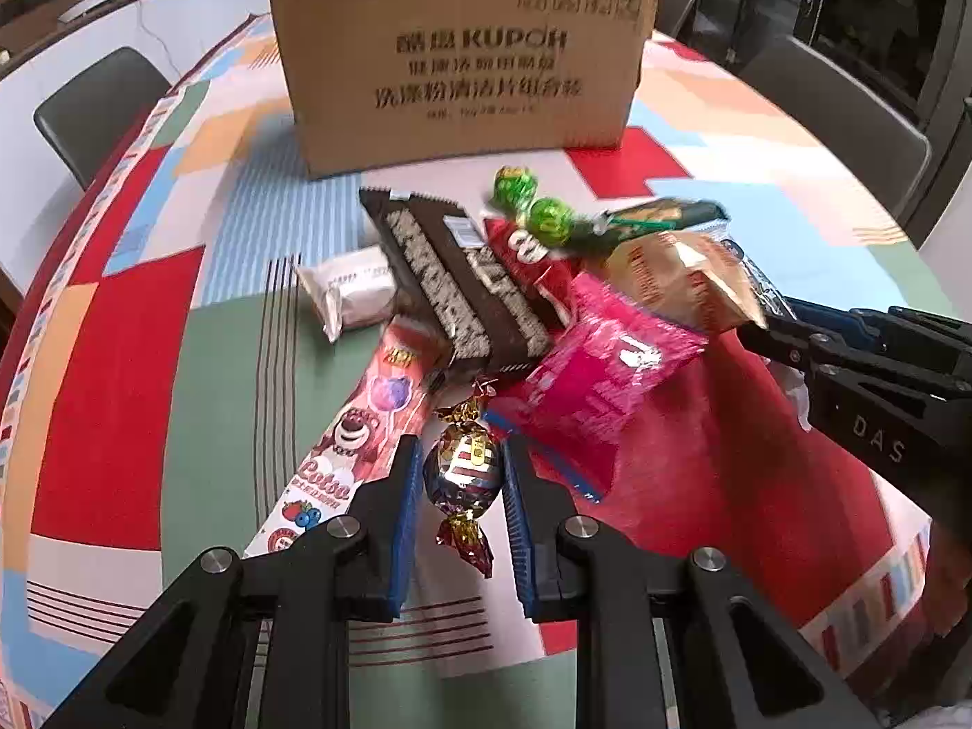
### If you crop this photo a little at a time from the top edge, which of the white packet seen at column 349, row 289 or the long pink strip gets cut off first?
The white packet.

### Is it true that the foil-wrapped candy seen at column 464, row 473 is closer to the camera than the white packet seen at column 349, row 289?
Yes.

